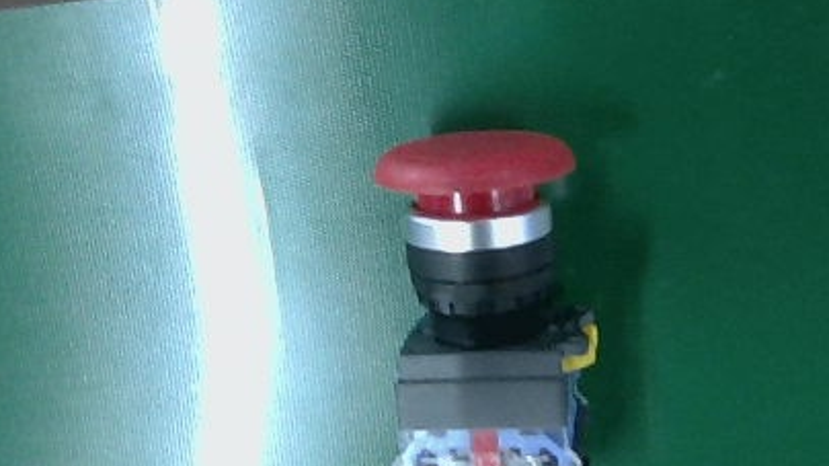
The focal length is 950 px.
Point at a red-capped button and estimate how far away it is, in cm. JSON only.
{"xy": [462, 175], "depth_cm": 17.6}
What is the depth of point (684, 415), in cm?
20.7
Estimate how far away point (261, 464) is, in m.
0.221
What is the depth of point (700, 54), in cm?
19.7
